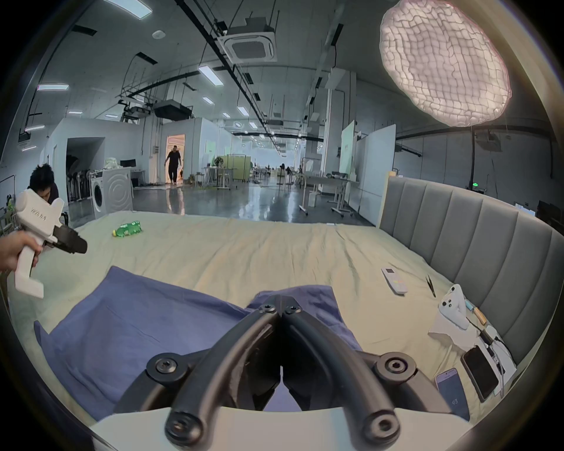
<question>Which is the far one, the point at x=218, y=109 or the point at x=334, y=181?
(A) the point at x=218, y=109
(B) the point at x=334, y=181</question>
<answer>A</answer>
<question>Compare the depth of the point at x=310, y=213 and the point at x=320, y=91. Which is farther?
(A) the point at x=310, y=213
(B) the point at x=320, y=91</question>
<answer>B</answer>
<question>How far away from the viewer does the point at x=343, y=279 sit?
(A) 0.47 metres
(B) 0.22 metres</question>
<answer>A</answer>
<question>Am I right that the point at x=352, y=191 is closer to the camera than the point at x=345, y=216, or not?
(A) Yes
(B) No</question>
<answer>B</answer>
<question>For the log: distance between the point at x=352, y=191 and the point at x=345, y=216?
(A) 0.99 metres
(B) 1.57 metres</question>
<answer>A</answer>
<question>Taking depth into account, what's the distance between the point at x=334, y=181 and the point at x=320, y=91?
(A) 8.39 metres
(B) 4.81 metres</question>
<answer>B</answer>
